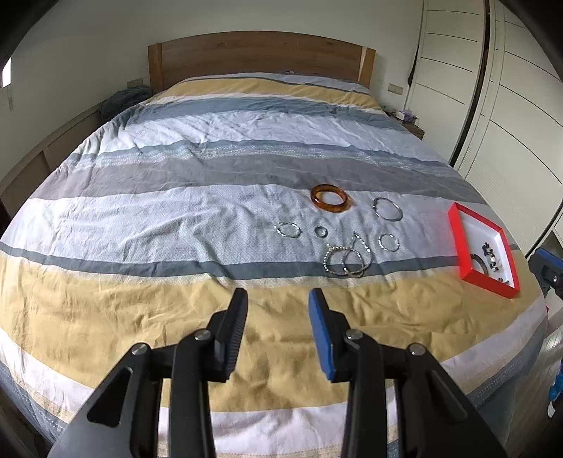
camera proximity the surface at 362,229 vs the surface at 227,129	The surface at 362,229.
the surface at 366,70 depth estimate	1.317 meters.
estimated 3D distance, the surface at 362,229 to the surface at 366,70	1.805 meters.
